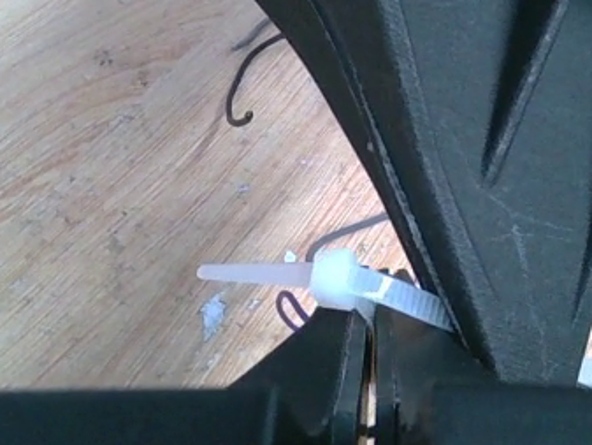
Input: Please tell me the depth of the surface at 46,377 as seen from the camera.
Output: 225 mm
Input: Which has more distance from the camera: the surface at 220,173 or the surface at 317,50?
Output: The surface at 220,173
Input: Along the viewing direction, how far away is the surface at 573,138?
Output: 109 mm
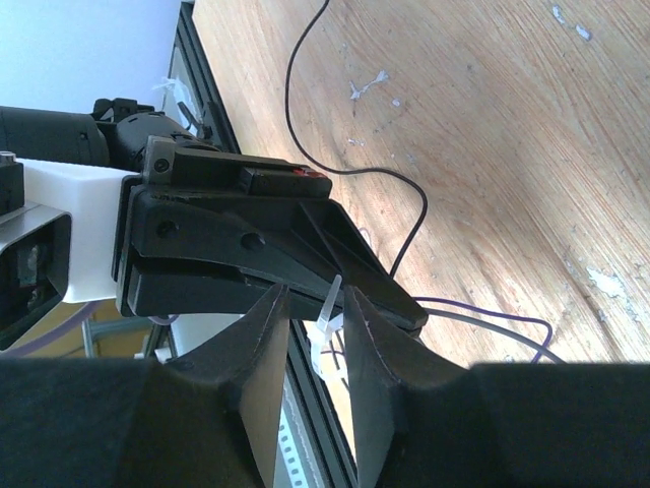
Input: Please tell me the depth of the surface at 205,111 as seen from the camera.
Output: 528 mm
Input: Which has more distance from the camera: the surface at 217,31 or the surface at 614,256?
Output: The surface at 217,31
Input: Along the viewing direction, how far away is the surface at 49,45?
Output: 591 mm
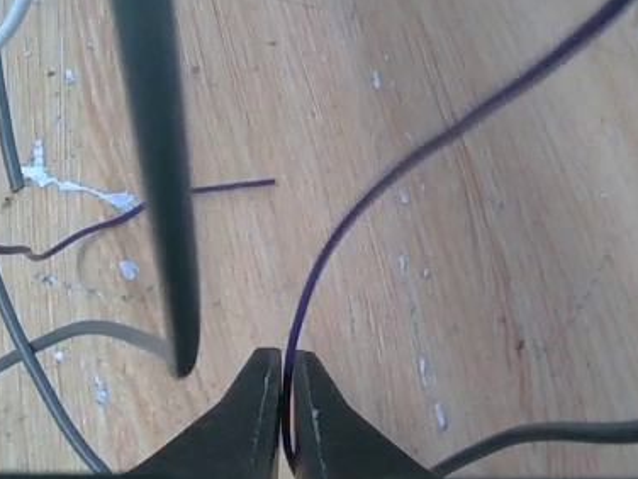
Input: Please tell me the depth of the surface at 363,323 as seen from the camera.
Output: 222 mm
Input: Which has more distance from the camera: the surface at 116,316 or the surface at 267,87?
Output: The surface at 267,87
Input: Along the viewing direction, how far away is the surface at 83,133?
Output: 226 mm
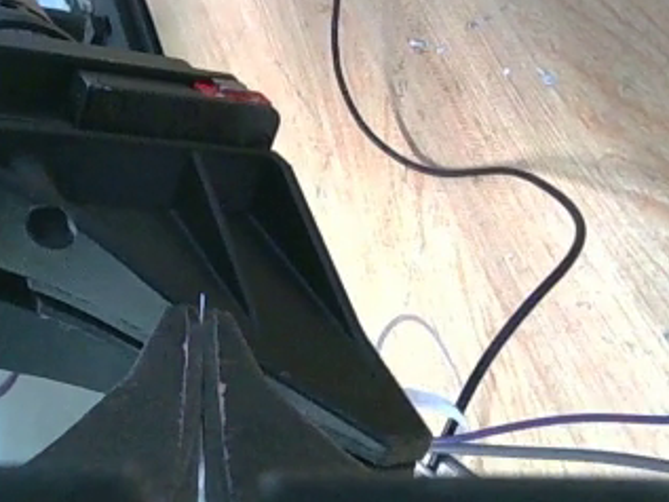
Input: Please tell me the depth of the surface at 475,285 as seen from the camera.
Output: 302 mm
Input: Which has more distance from the camera: the surface at 625,148 or the surface at 24,74?
Output: The surface at 625,148
Input: Along the viewing direction, how far away is the surface at 528,384?
Output: 284 mm
